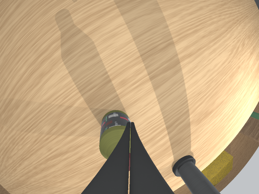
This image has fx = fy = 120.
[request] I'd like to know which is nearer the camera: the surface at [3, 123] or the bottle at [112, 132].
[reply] The bottle at [112, 132], I think.
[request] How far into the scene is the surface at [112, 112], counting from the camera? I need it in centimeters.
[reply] Looks like 25.6 cm.
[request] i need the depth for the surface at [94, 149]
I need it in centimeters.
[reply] 28.3 cm, roughly.
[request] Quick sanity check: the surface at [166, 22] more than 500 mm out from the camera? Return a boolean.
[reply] false
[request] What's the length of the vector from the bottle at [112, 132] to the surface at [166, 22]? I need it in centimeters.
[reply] 27.7 cm or so.
